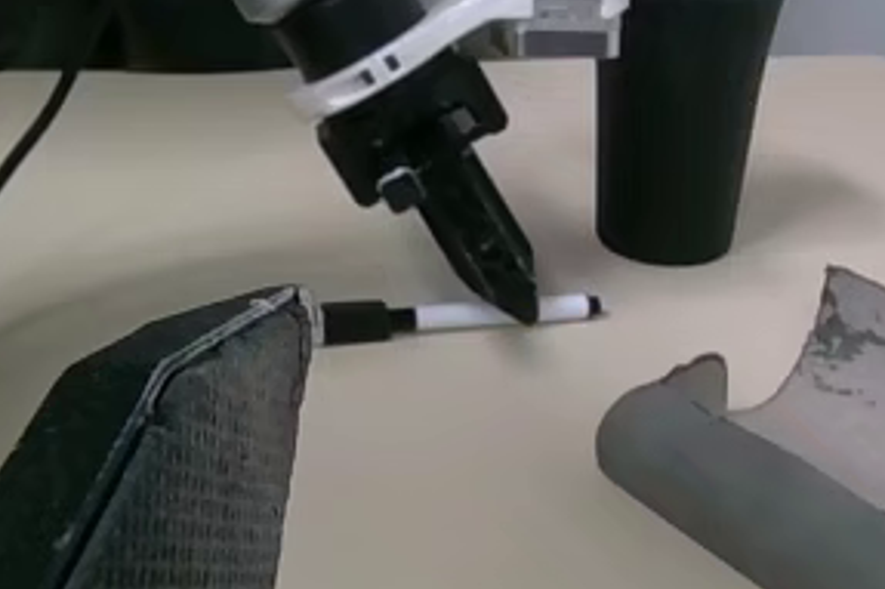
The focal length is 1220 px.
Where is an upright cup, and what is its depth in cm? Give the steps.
Pixel: (679, 109)
Endpoints: (596, 111), (753, 111)
Size in pixels = 753 - 596 = 157 px
Physical size ≈ 6.3 cm
Distance from the camera = focal length * physical size / size in pixels = 1220 * 6.3 / 157 = 49.0 cm
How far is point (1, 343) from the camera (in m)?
0.420
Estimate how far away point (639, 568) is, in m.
0.337
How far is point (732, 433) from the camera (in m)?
0.332
